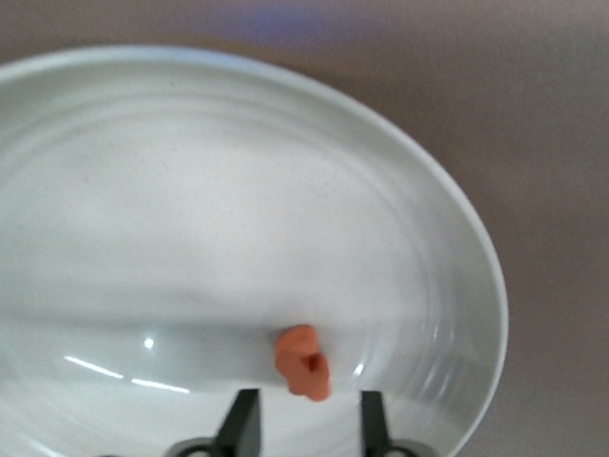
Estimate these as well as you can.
How far does the beige plate at (x=89, y=228) lie from the point of view of this shot, in cm? Return JSON.
Answer:
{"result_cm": 14.8}
Across and up/down, how far is the beige plate at (x=89, y=228) from where the TCP is pointing, in cm? Return JSON. Use signs: + is right and up.
Answer:
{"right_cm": -6.7, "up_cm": 6.5}
